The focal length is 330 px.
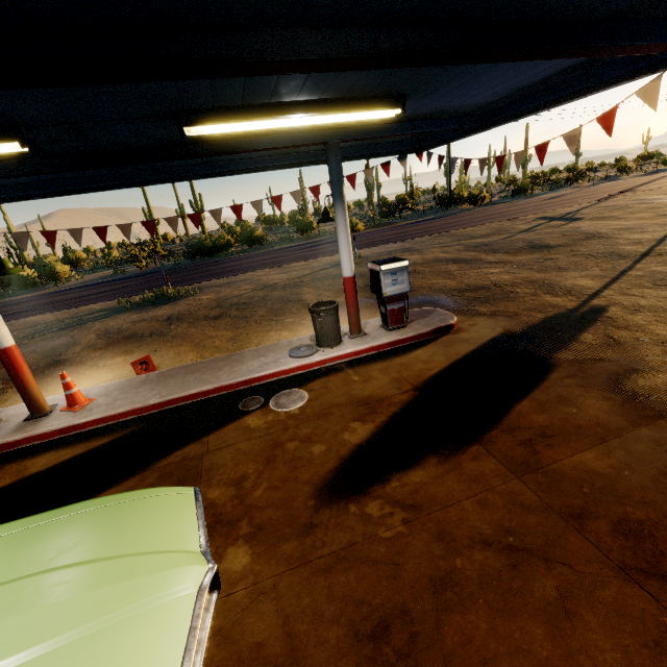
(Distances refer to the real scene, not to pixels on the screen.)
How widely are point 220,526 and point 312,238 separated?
26.7m

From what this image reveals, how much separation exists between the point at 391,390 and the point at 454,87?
179 inches

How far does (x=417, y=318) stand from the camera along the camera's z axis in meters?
8.06

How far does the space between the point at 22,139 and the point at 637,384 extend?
847 centimetres

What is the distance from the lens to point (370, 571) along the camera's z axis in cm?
296

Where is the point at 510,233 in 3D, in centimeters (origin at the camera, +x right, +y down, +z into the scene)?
(858, -484, 1620)

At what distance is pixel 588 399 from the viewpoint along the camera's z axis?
4703 millimetres

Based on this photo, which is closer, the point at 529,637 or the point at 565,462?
the point at 529,637

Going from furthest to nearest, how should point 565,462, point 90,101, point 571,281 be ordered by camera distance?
point 571,281 → point 565,462 → point 90,101

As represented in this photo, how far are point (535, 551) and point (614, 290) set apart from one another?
8083 mm

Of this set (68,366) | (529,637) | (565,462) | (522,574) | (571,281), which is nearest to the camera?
(529,637)

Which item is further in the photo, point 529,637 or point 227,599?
point 227,599

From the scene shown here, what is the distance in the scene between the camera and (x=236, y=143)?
5.68 metres

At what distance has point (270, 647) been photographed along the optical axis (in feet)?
8.34

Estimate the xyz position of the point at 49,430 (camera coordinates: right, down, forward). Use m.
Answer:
(-4.81, 1.65, 5.65)

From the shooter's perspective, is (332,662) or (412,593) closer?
(332,662)

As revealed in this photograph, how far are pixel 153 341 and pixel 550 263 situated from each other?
12.9 m

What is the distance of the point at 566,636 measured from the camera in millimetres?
2361

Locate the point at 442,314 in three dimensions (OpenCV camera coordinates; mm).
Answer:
(2641, -467, 8086)

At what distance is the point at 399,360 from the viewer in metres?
6.62

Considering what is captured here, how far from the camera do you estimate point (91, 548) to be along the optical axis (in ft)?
8.02

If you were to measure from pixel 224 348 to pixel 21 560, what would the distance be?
618cm

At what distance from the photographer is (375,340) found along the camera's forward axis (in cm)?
719
